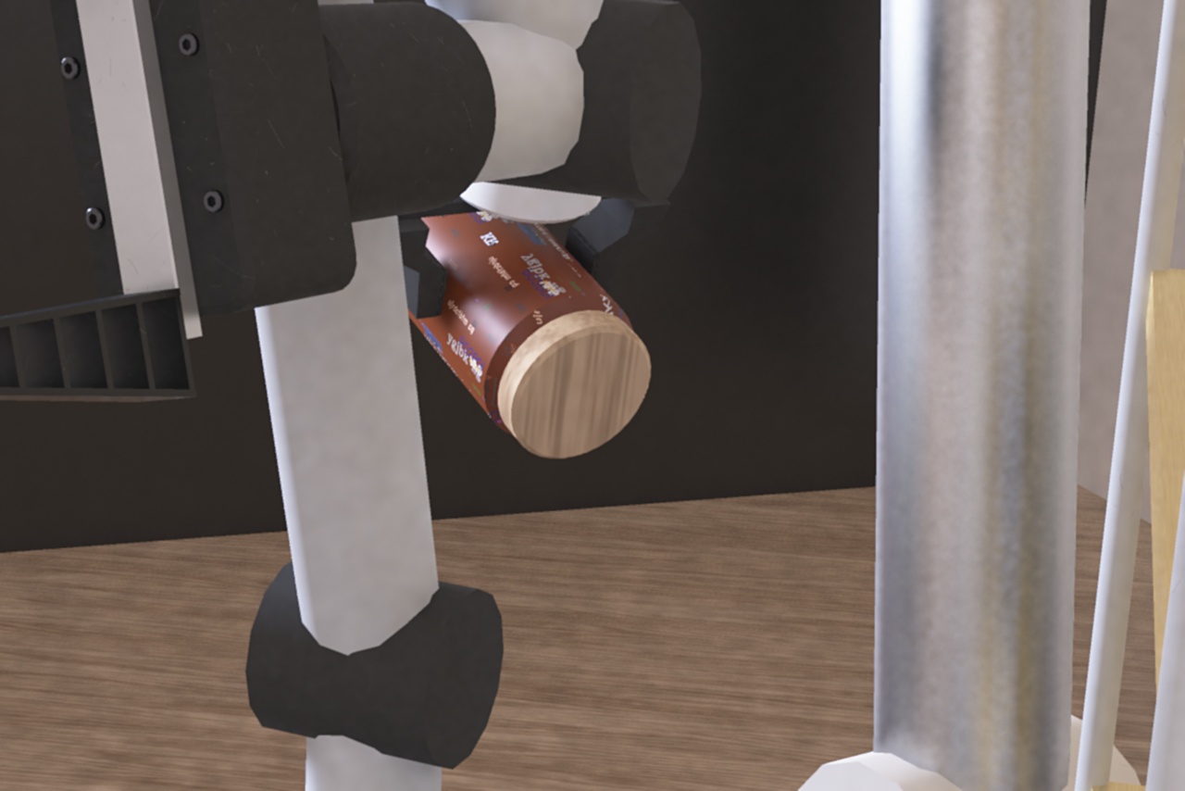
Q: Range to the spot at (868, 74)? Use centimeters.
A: 427.3
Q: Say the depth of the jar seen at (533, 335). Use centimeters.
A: 88.9
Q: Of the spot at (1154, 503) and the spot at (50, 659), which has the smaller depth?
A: spot at (1154, 503)
